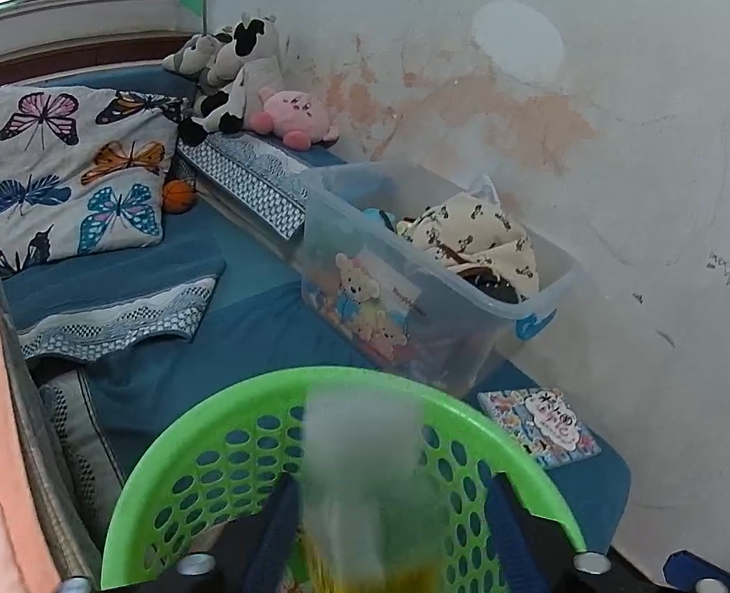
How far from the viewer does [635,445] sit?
26.79 inches

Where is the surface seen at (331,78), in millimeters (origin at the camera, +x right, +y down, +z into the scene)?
(-91, -563, 1002)

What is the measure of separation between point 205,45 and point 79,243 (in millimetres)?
654

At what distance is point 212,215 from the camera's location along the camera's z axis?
1044mm

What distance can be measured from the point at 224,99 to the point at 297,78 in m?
0.20

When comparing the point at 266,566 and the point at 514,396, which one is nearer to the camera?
the point at 266,566

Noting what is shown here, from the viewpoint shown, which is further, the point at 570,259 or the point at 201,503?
the point at 570,259

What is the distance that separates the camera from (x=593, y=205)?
0.67 meters

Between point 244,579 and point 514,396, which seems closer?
point 244,579

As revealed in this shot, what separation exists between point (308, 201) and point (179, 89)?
2.310 feet

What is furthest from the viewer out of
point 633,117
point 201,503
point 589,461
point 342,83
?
point 342,83

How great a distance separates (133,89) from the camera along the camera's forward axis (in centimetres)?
95.8

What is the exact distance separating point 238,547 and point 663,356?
0.78 m

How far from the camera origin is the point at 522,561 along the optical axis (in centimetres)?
7.3

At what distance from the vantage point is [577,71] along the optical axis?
0.61 m

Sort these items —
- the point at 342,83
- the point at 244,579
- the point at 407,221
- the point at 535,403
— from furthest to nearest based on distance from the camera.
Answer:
the point at 342,83 → the point at 407,221 → the point at 535,403 → the point at 244,579

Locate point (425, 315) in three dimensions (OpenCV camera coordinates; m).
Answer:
(0.086, 0.026, 0.611)

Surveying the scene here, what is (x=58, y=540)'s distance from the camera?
5.80 inches

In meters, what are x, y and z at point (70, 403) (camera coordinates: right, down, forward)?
(-0.437, 0.135, 0.511)

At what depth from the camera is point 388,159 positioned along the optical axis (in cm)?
95.4

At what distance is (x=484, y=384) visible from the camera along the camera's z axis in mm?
747

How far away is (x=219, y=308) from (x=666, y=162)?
81.1 centimetres

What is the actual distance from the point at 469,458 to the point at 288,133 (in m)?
0.91
